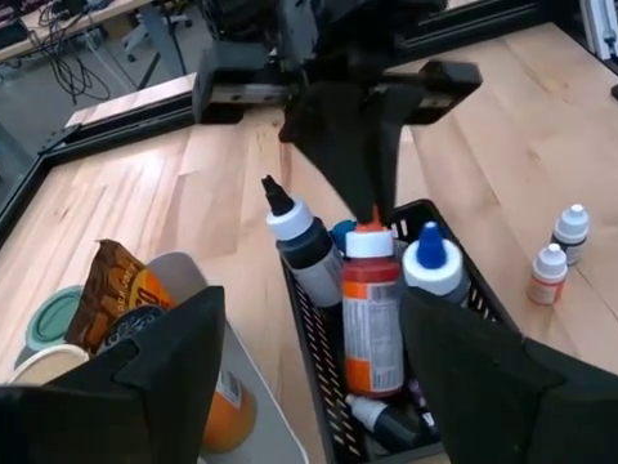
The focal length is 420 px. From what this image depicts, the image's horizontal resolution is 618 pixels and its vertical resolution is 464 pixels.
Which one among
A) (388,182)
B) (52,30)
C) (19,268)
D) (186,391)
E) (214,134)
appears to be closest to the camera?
(186,391)

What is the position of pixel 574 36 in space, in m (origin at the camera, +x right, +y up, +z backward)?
(0.294, 0.216, -0.484)

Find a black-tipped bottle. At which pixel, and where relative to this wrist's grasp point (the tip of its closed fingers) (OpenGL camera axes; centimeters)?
[299,239], offset (-0.8, 1.6, -15.4)

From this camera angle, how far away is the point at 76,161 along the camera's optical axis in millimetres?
618

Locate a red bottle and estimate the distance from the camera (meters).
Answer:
(371, 303), 0.238 meters

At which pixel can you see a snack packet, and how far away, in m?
(117, 294), 0.241 m

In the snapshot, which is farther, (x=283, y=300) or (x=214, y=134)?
(x=214, y=134)

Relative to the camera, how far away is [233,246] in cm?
39.9

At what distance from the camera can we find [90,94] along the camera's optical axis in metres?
3.160

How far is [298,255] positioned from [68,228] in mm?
375

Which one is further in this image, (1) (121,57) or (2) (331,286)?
(1) (121,57)

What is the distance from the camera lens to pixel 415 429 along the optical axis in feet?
0.769

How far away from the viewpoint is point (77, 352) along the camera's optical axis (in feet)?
0.672

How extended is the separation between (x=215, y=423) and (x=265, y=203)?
9.38 inches

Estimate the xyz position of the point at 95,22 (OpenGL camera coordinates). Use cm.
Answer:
(-87.7, 86.1, -164.6)

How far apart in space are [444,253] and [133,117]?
0.584 m

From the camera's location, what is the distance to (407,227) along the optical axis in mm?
310

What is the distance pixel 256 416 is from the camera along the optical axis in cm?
27.5

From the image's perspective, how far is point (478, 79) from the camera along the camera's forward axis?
0.273m

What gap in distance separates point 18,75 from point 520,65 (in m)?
5.083
